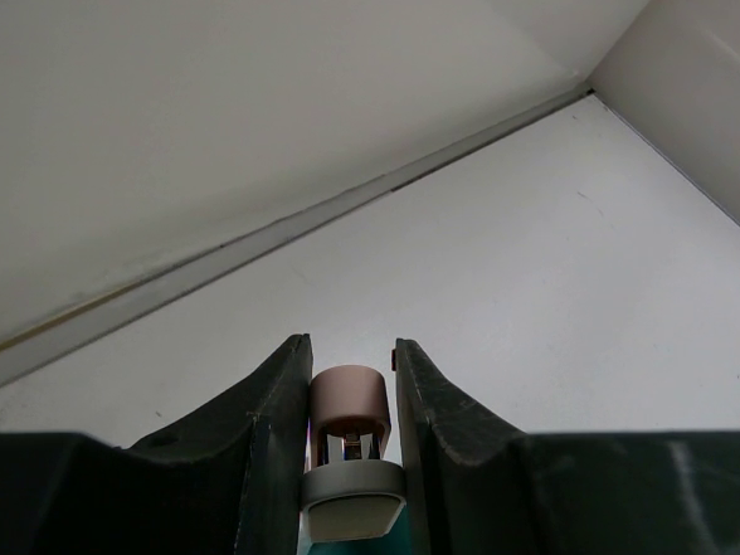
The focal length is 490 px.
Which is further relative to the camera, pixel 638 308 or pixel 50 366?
pixel 638 308

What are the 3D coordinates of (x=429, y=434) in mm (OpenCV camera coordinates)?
(9, 25, 77)

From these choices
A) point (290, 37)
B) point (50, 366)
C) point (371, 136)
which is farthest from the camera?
point (371, 136)

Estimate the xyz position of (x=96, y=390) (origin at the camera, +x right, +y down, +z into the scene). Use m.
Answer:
(-0.163, 0.068, 0.291)

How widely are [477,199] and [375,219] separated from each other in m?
0.14

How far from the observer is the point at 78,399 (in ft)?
0.94

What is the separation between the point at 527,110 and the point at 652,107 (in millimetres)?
282

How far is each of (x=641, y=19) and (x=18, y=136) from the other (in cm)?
88.3

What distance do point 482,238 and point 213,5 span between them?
345 mm

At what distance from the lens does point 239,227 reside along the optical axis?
396 millimetres

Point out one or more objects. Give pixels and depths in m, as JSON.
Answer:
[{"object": "salmon-pink pen", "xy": [350, 400], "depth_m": 0.118}]

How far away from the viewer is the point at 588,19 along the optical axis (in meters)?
0.58

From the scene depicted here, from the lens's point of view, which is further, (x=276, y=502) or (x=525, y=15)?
(x=525, y=15)

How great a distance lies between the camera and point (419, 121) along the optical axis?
0.47 m

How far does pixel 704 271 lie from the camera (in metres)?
0.63

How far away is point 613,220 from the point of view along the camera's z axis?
2.016ft

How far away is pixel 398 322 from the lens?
0.40 meters

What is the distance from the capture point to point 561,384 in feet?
1.42
